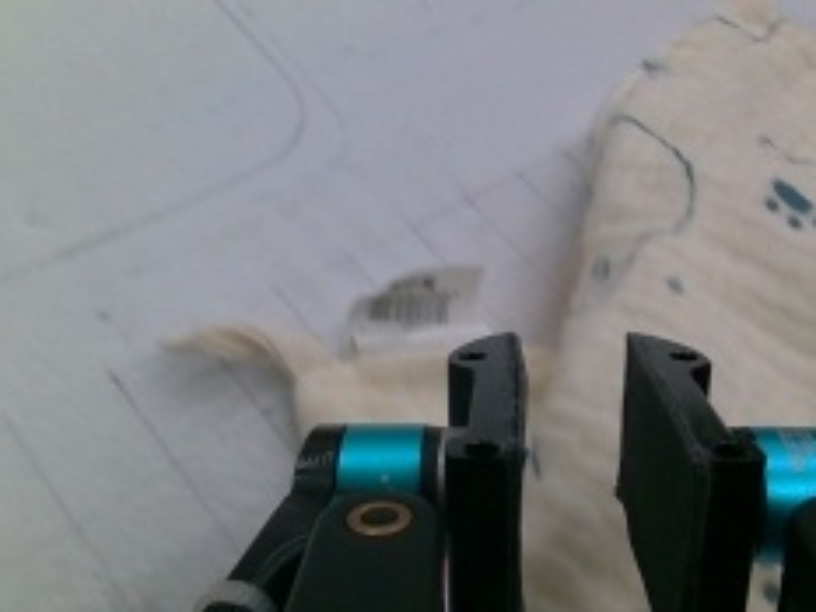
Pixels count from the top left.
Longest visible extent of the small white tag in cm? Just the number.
3.0
